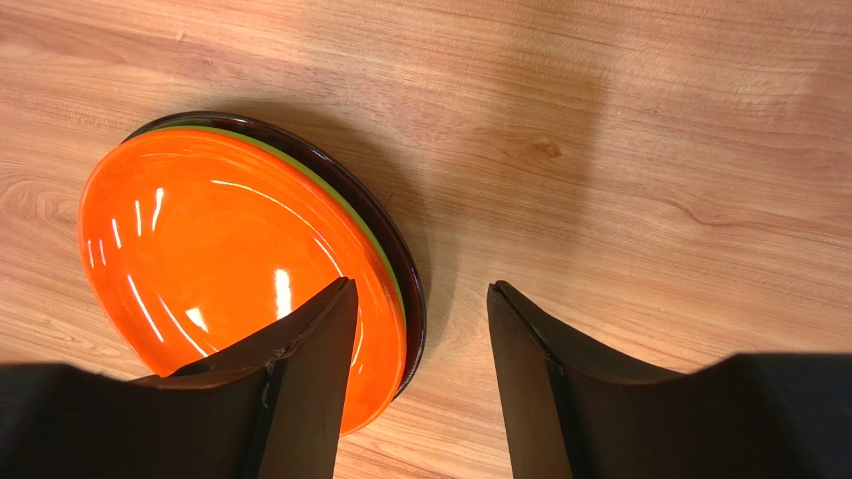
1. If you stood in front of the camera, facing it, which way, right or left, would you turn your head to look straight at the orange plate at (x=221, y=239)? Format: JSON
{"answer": "right"}
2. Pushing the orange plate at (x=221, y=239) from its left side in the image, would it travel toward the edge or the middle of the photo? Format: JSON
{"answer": "the middle"}
